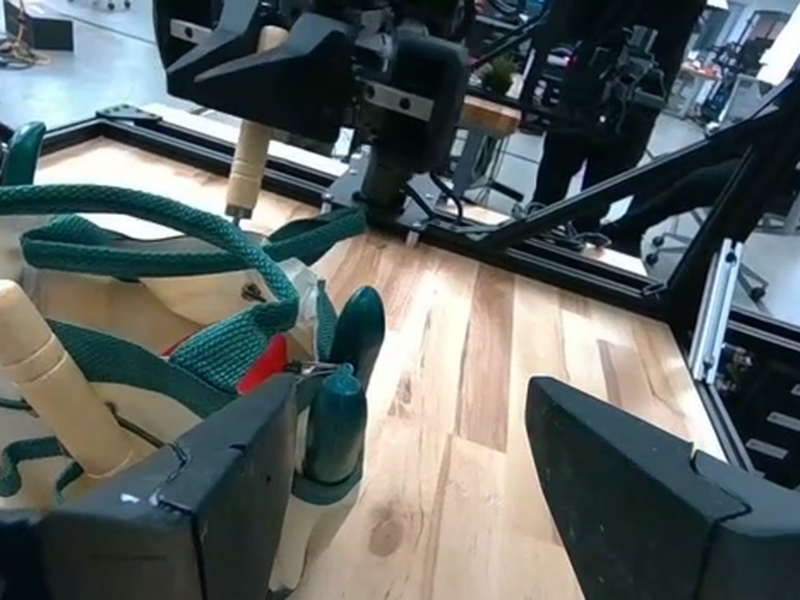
To shove the pale wooden handle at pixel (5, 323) toward the middle of the image, which side of it do you press on, right or left? Answer: left
Which of the gripper's sides, left or right, faces the pale wooden handle from the wrist camera's view? Answer: left
If the two vertical halves of the frame changed places, would the part of the bag at pixel (149, 309) be found to the right of the centre line? Answer: yes
